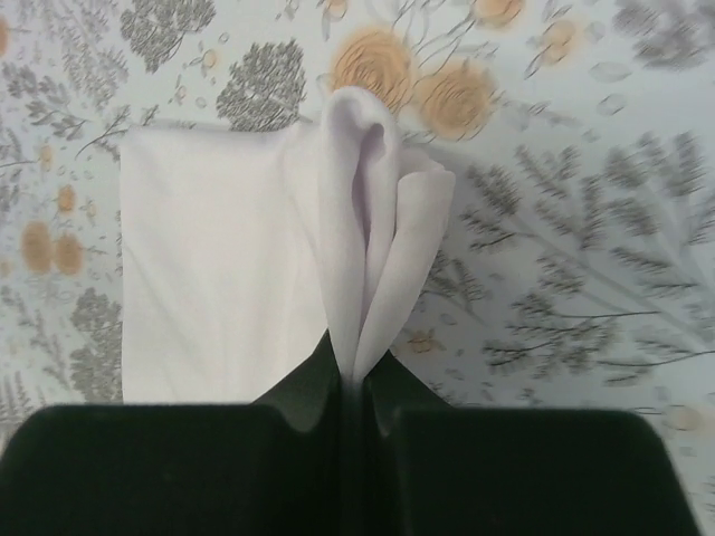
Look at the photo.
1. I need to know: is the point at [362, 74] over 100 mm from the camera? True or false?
true
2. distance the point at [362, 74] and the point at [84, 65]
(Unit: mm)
around 205 mm
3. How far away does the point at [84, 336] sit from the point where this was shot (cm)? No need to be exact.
around 31 cm
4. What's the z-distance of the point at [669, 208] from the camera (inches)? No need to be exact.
around 6 in
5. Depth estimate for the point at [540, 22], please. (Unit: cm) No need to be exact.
around 16 cm
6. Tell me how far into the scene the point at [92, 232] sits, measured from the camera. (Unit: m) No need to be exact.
around 0.29 m
